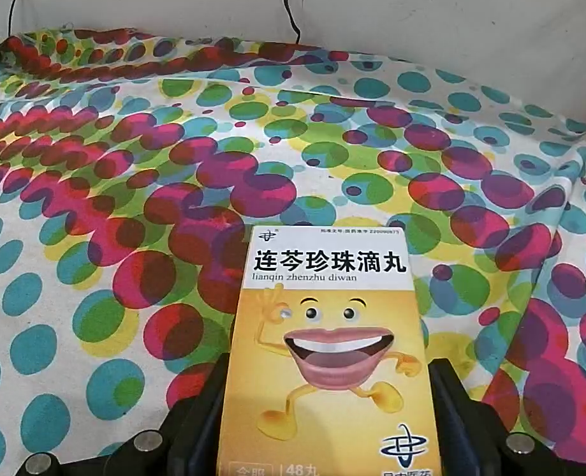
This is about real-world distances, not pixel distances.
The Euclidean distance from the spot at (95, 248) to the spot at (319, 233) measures 11 cm.
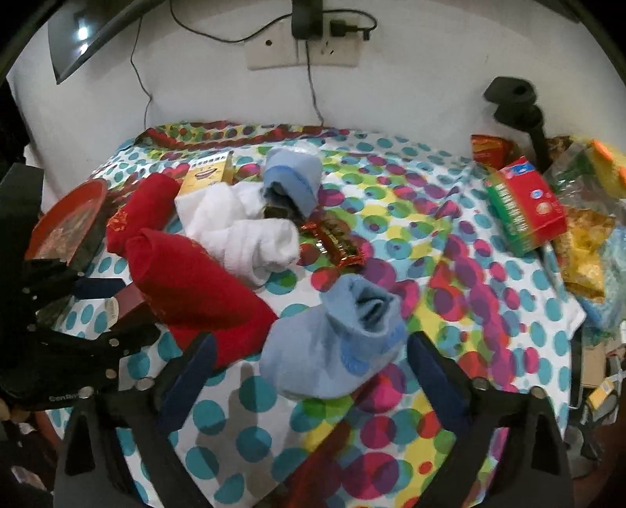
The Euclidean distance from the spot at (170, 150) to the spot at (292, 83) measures 26 cm.
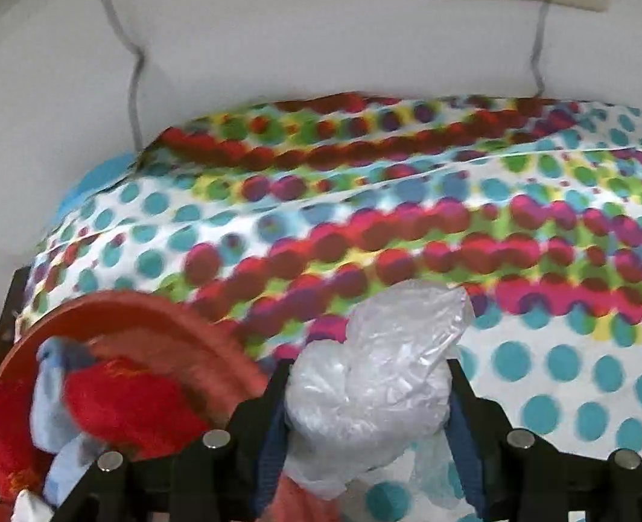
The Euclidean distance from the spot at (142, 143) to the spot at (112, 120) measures 4 cm.
